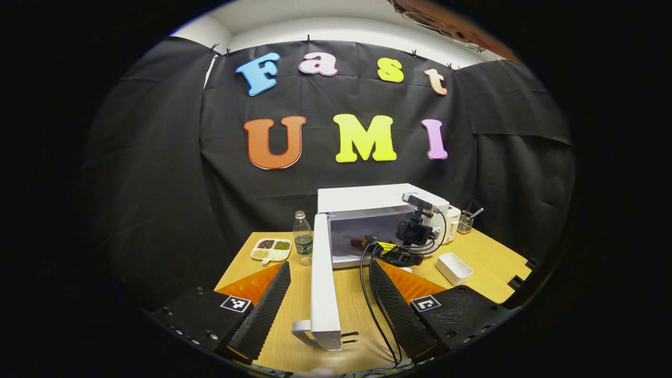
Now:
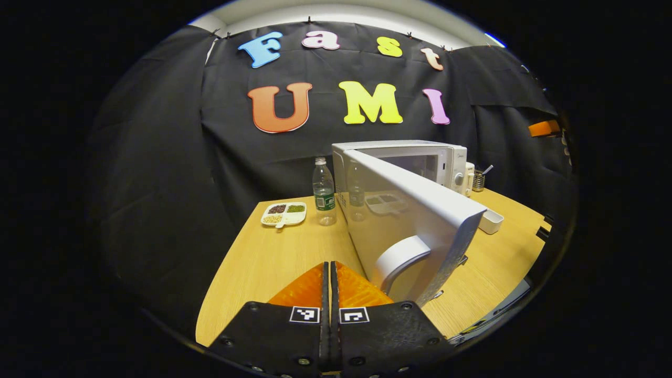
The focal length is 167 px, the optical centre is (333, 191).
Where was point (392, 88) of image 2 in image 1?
[389, 120]
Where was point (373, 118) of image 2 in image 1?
[365, 156]
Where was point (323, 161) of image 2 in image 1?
[302, 214]
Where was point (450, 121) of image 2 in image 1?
[448, 155]
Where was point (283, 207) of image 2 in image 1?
[272, 242]
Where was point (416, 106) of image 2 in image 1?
[413, 140]
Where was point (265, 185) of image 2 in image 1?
[260, 217]
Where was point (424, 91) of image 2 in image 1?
[423, 122]
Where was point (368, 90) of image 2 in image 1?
[363, 124]
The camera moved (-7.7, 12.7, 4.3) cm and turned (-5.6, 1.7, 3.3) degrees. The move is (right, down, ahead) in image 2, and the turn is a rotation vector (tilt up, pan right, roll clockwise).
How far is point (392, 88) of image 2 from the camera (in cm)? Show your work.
Match in image 1: (389, 120)
Lens distortion: too large to triangulate
Depth ≈ 74.4 cm
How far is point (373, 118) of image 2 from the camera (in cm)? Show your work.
Match in image 1: (365, 156)
Lens distortion: too large to triangulate
Depth ≈ 77.8 cm
